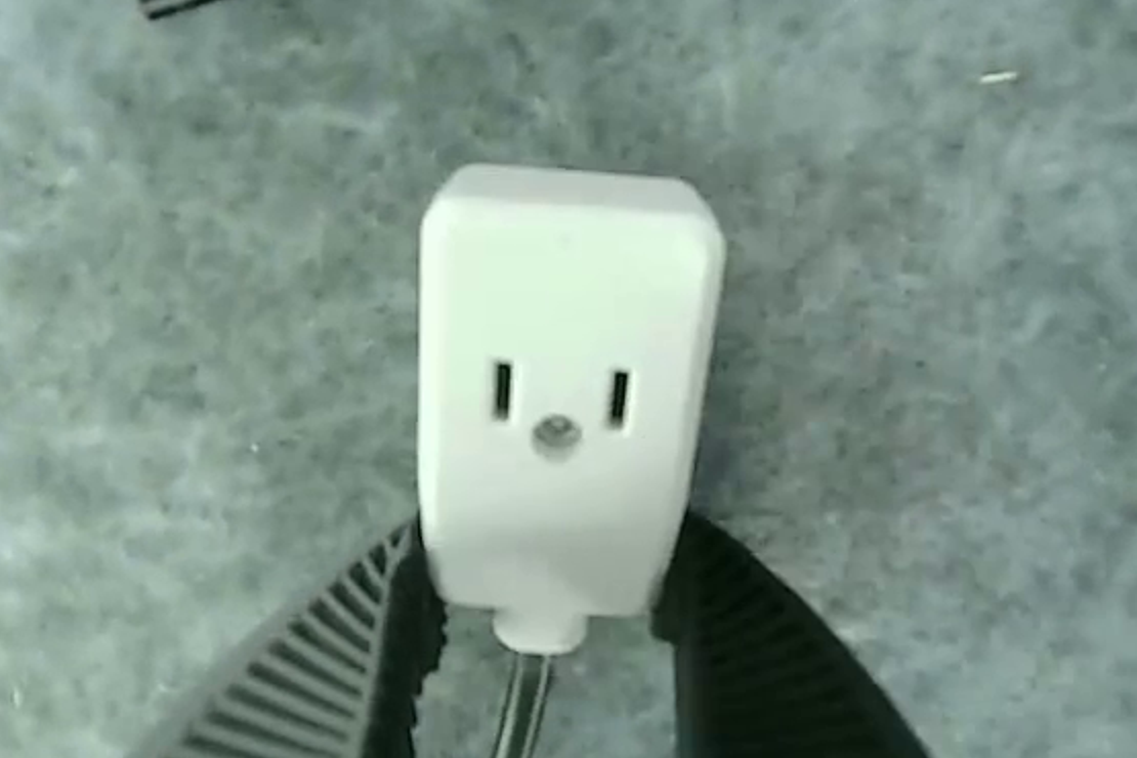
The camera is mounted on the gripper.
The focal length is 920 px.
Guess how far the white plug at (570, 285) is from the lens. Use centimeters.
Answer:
9.3 centimeters.
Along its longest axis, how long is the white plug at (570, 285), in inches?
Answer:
2.3 inches.
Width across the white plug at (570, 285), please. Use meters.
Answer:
0.030 meters.
